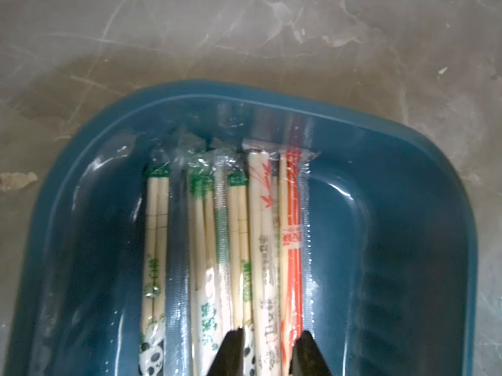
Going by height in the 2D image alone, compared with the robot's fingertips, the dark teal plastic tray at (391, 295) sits higher.
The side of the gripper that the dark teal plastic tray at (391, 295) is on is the right.
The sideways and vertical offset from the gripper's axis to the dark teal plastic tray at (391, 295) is 6.9 cm to the right and 3.1 cm down.
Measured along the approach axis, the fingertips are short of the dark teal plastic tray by 5.0 cm.
